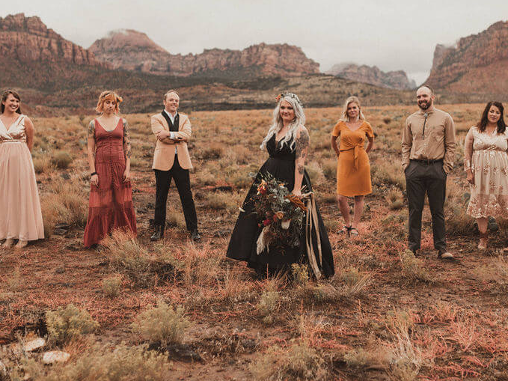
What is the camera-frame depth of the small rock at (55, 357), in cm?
297.5
